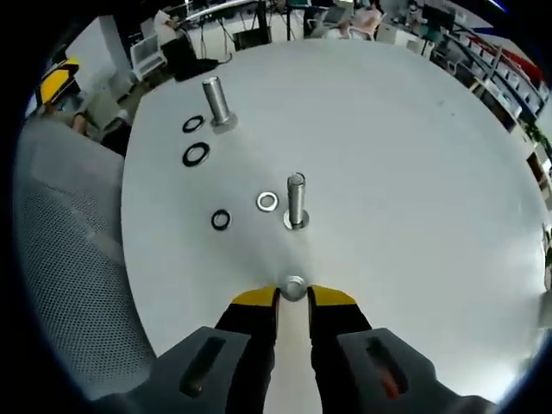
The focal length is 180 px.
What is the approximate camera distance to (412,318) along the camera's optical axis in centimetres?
10.4

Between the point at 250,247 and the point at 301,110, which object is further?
the point at 301,110

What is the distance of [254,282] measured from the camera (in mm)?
126

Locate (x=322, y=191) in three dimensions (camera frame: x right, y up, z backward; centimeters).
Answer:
(3.0, 1.3, -15.6)

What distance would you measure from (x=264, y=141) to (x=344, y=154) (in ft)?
0.277

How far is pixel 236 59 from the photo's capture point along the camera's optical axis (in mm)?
324

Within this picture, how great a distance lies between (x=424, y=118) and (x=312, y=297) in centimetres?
31.3

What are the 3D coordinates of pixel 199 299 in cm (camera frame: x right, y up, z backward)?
(-7.0, -7.4, -12.0)

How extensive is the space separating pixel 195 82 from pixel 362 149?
0.355 meters

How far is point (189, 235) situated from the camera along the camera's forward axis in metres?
0.143

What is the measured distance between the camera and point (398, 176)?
0.532ft

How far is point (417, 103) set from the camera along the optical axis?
23.2 centimetres

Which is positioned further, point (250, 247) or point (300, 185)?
point (250, 247)

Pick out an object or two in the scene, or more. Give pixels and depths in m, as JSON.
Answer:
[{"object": "silvery washer", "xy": [294, 286], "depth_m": 0.123}, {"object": "upright threaded stud", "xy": [296, 200], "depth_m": 0.104}]

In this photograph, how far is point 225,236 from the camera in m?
0.142

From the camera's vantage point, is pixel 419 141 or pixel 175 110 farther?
pixel 175 110

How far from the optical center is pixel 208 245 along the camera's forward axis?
0.455ft

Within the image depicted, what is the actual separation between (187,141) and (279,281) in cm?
19.5
